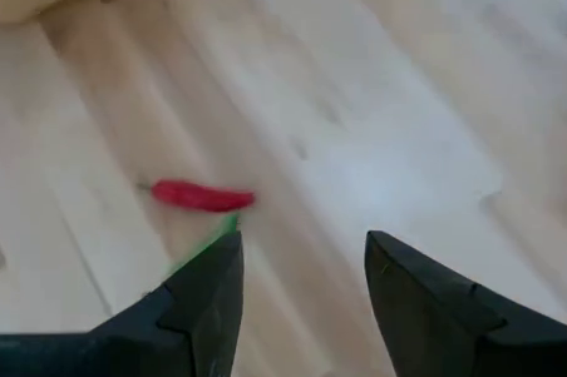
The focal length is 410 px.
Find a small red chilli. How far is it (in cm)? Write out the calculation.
Location: (187, 196)
Endpoints: (148, 188), (248, 205)
Apparent size = √((248 - 148)² + (205 - 188)²) = 101 px
Physical size ≈ 6.1 cm
Depth = focal length × physical size / apparent size = 410 × 6.1 / 101 = 24.8 cm
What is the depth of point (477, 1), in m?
0.232
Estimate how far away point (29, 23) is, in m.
0.276
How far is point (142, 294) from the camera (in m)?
0.227
